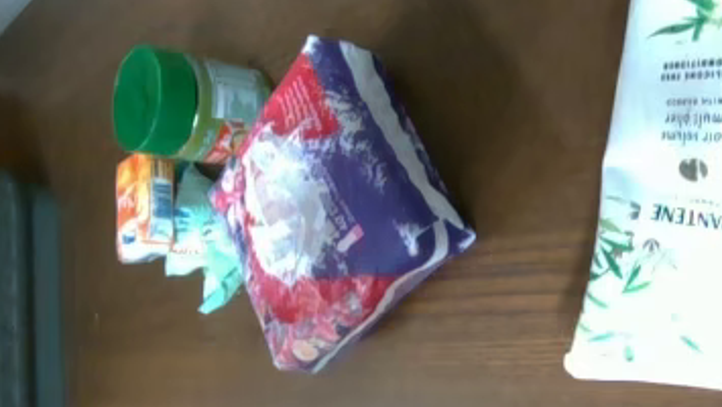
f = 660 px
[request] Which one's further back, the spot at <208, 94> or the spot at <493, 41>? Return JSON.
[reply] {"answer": "spot at <208, 94>"}
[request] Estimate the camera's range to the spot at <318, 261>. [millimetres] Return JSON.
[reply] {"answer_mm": 317}
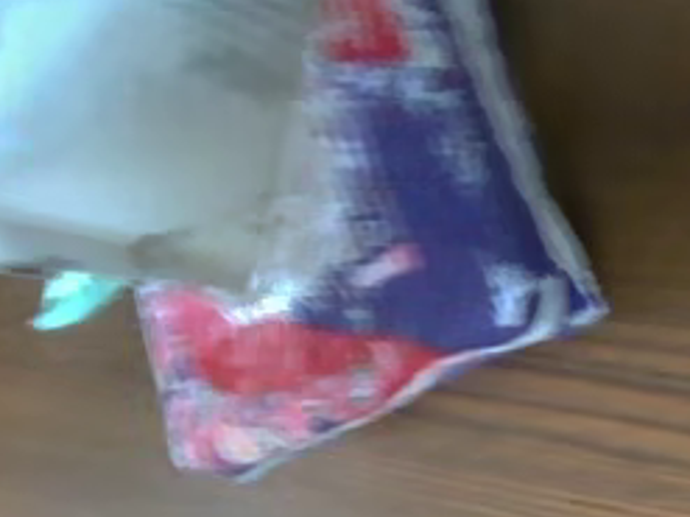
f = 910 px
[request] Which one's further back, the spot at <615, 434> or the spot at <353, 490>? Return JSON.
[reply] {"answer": "spot at <353, 490>"}
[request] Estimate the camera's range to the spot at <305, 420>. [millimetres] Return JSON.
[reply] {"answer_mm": 242}
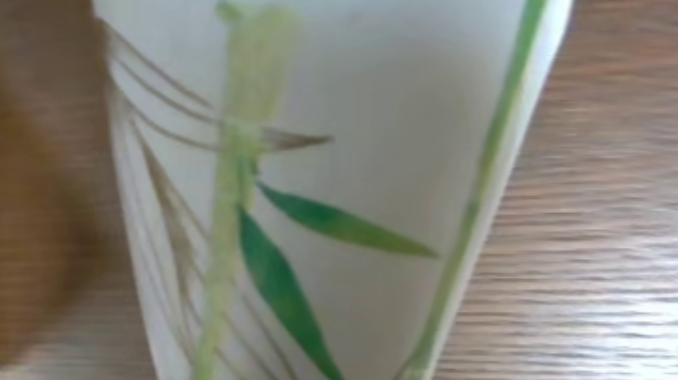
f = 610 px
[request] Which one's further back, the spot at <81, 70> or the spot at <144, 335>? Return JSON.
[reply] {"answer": "spot at <144, 335>"}
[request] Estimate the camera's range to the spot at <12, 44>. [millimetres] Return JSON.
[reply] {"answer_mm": 129}
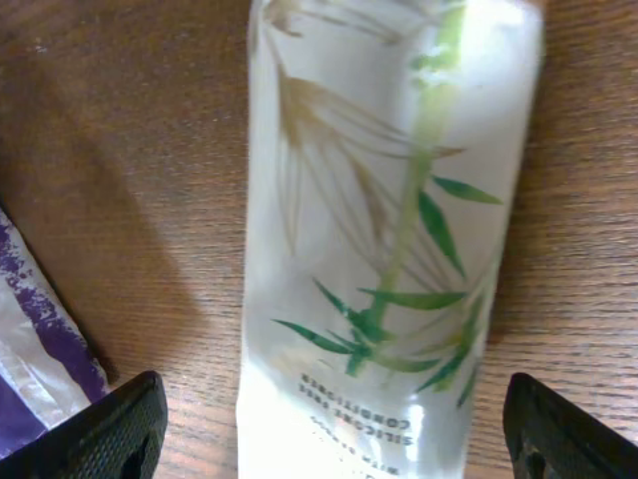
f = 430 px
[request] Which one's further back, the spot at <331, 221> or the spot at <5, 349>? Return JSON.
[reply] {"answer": "spot at <5, 349>"}
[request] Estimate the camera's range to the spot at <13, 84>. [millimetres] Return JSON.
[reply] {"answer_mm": 163}
